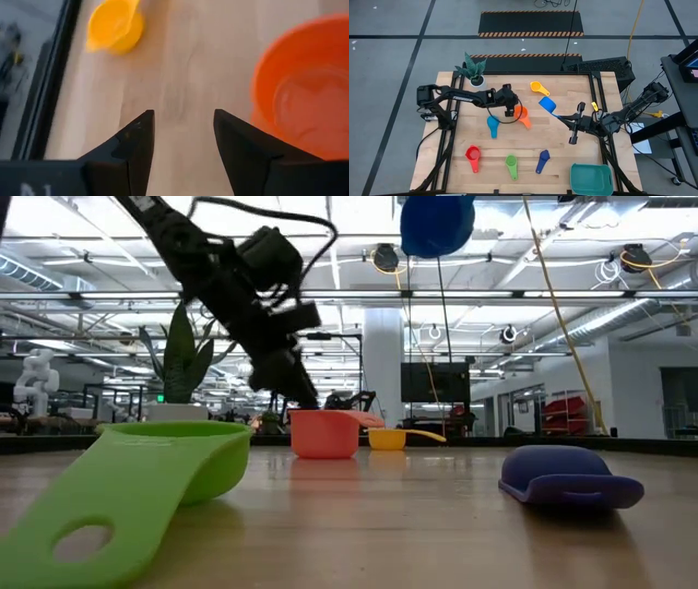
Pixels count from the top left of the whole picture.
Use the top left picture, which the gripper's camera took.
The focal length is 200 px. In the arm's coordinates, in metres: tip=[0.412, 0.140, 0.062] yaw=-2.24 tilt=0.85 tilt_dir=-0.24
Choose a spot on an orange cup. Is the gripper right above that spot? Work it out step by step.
Orange cup: at (313, 91)
Where the gripper would land: (214, 138)
Error right in the image ≈ 0.076 m
Error up in the image ≈ 0.027 m
Image right, in the arm's axes = (cos(yaw), sin(yaw)) = (cos(-2.24), sin(-2.24)) = (-0.620, -0.784)
Image up, in the arm's axes = (-sin(yaw), cos(yaw)) = (0.784, -0.620)
Move = error right × image right + error up × image up = 0.076 × (-0.620, -0.784) + 0.027 × (0.784, -0.620) = (-0.026, -0.076) m
Target = tip + move = (0.412, 0.140) + (-0.026, -0.076) = (0.386, 0.064) m
Length of the move = √((-0.026)² + (-0.076)²) = 0.080 m
Lined up (within 0.02 m)? 0.080 ≥ 0.02, so no
